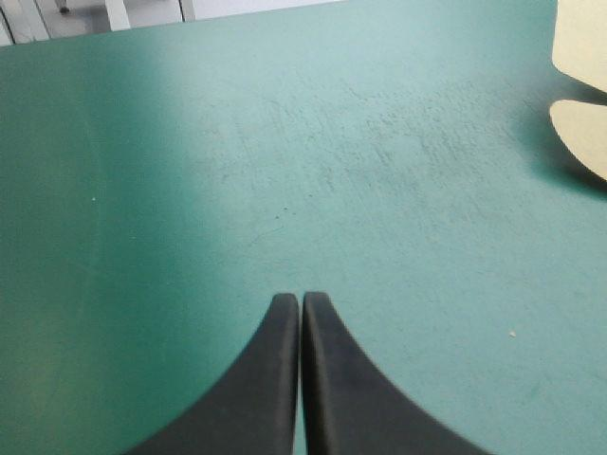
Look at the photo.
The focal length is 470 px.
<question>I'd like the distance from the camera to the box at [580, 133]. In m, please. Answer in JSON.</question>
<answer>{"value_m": 0.462}</answer>
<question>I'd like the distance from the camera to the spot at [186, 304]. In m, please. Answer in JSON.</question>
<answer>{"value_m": 0.372}</answer>
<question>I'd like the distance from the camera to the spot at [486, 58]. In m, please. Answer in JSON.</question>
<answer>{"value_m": 0.650}</answer>
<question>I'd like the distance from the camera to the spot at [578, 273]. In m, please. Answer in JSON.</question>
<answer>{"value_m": 0.392}</answer>
